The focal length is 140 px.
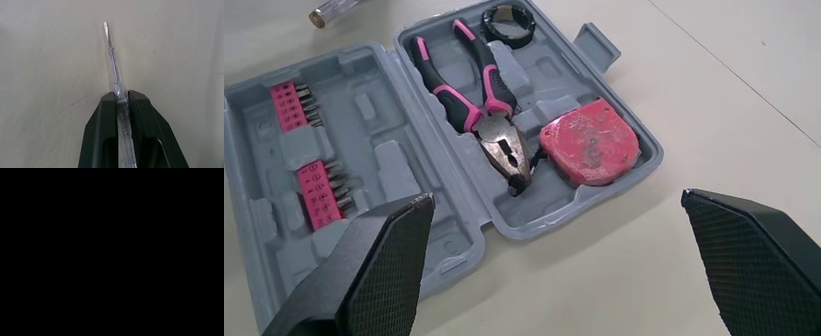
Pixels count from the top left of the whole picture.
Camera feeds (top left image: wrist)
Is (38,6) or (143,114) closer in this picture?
(143,114)

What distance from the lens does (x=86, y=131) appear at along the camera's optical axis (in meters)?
0.07

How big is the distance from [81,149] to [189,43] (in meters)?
0.12

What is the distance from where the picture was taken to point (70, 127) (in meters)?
0.10

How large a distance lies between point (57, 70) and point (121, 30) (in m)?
0.06

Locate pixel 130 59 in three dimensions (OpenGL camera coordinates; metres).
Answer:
(0.015, 0.021, -0.113)

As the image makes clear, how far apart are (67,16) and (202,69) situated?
125 mm

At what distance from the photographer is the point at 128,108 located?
96mm

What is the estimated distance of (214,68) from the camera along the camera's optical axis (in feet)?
0.39

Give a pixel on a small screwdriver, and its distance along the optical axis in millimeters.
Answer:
(112, 59), 112 millimeters

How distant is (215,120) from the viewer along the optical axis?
0.360 ft

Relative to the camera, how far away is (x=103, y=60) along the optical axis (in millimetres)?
111

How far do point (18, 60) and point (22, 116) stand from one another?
43 mm

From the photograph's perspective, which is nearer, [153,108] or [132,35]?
[153,108]

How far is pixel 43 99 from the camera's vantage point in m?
0.10

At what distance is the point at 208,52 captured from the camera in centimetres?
12.0

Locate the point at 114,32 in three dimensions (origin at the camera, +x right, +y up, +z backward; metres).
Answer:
(0.002, 0.045, -0.116)
